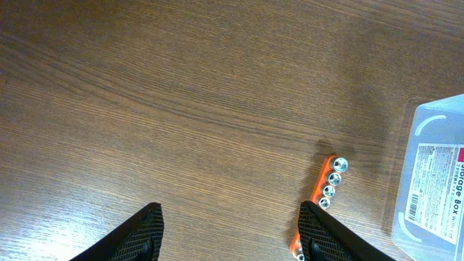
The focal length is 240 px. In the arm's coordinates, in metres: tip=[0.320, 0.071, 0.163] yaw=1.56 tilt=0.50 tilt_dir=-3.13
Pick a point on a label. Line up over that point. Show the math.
Label: at (433, 212)
Where the gripper would land: (233, 166)
Offset right in the picture ≈ 0.169 m
Offset up in the picture ≈ -0.030 m
Picture right, in the arm's axes = (cos(yaw), sin(yaw)) = (cos(1.56), sin(1.56)) = (0.011, 1.000)
Picture up, in the arm's axes = (-sin(yaw), cos(yaw)) = (-1.000, 0.011)
Move = offset right · picture right + offset up · picture up = 0.169 · (0.011, 1.000) + (-0.030) · (-1.000, 0.011) = (0.032, 0.169) m
New position = tip + move = (0.320, 0.071) + (0.032, 0.169) = (0.352, 0.240) m
Length of the move = √(0.032² + 0.169²) = 0.172 m
Lined up before moving (within 0.02 m)? 0.172 ≥ 0.02, so no
